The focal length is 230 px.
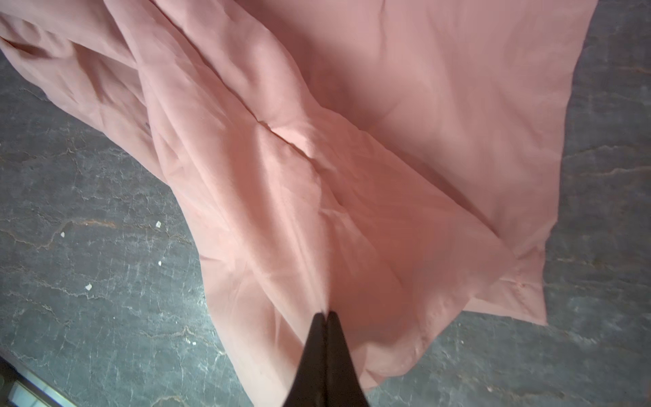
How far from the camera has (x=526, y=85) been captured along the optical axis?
0.229 metres

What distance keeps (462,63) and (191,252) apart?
35.7 centimetres

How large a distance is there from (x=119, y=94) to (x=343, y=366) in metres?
0.324

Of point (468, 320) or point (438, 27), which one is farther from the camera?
point (438, 27)

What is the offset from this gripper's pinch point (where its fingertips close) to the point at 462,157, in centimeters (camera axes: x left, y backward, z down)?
(-14.0, -13.1, -8.7)

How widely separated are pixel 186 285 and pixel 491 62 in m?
0.402

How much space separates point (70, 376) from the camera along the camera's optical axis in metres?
0.274

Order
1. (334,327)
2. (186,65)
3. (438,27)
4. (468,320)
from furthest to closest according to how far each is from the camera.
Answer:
(438,27)
(468,320)
(186,65)
(334,327)

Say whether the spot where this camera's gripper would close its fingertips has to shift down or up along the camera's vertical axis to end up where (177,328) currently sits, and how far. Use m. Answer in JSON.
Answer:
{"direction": "down", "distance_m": 0.090}

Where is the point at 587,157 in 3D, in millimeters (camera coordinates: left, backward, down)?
(-253, -217, -36)

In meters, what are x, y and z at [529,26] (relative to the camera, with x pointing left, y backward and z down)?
(-0.215, -0.235, -0.165)

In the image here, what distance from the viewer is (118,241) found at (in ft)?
0.945

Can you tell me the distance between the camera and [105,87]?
0.240 meters

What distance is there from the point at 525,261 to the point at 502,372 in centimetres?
9.6

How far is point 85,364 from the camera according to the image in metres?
0.272

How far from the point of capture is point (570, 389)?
0.197 metres

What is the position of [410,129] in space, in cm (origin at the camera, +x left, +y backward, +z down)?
(-9.2, -23.7, -6.6)

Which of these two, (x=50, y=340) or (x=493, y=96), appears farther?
(x=50, y=340)

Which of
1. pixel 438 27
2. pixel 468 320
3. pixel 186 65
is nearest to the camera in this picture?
pixel 186 65

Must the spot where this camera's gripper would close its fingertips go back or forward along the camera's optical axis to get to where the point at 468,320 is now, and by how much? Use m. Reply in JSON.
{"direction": "forward", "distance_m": 0.122}

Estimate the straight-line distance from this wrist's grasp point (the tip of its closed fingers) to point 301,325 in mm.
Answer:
29

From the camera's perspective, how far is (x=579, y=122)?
0.221 metres

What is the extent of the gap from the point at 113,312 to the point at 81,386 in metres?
0.085

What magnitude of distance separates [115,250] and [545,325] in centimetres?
47.1

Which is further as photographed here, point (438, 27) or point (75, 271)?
point (75, 271)

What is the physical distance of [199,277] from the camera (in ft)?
0.865

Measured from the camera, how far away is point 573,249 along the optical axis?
0.688 ft
